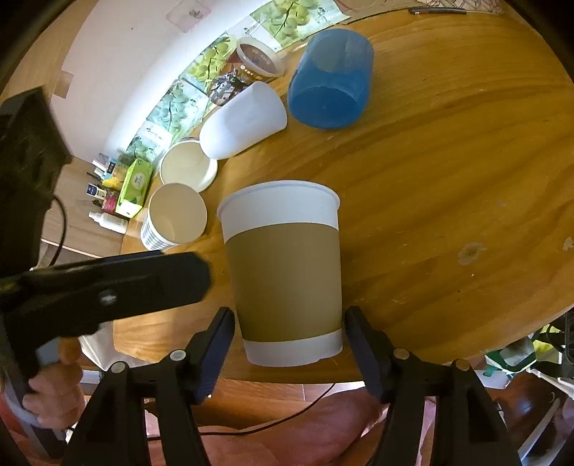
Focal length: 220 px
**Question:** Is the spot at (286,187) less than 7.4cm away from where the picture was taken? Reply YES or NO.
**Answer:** NO

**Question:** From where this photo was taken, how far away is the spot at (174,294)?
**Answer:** 6.0cm

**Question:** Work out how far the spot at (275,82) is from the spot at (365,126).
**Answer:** 19.8cm

